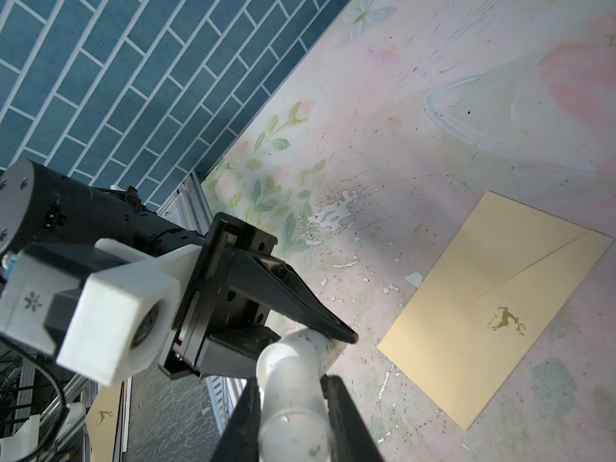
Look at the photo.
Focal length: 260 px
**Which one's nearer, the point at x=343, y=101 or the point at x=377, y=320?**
the point at x=377, y=320

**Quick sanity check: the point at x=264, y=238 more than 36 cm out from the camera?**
no

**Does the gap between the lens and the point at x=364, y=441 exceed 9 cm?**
no

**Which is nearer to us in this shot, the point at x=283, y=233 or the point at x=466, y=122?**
the point at x=466, y=122

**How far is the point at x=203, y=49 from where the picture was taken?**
roughly 52.9 cm

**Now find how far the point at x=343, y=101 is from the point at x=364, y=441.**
roughly 50.4 cm

